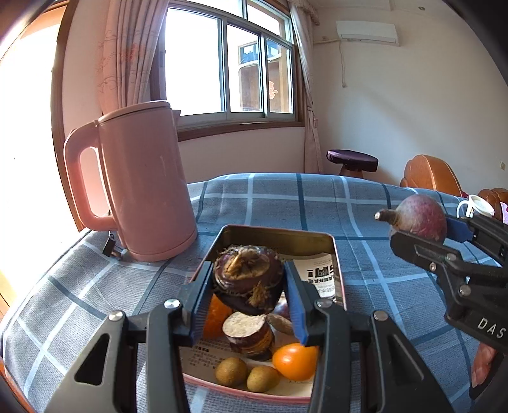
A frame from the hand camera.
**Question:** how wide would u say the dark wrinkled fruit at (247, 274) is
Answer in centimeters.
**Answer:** Around 3.8 centimetres

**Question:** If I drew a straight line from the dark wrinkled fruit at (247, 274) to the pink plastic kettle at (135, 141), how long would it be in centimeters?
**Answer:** Around 22.2 centimetres

